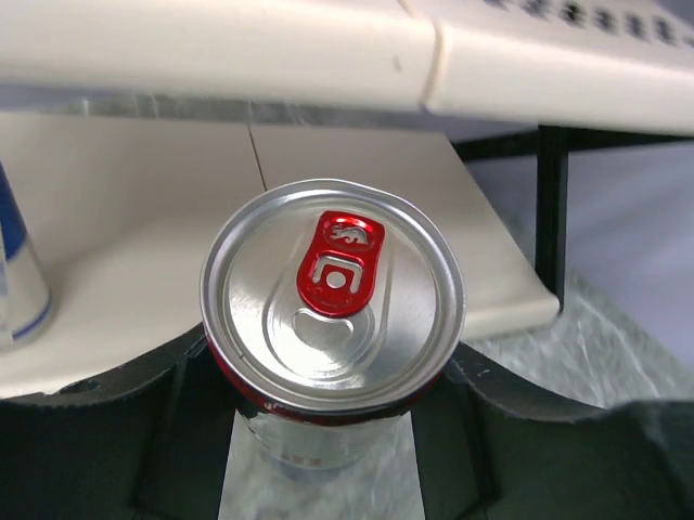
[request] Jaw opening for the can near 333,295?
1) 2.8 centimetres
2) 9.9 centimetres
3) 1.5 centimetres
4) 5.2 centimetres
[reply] 4)
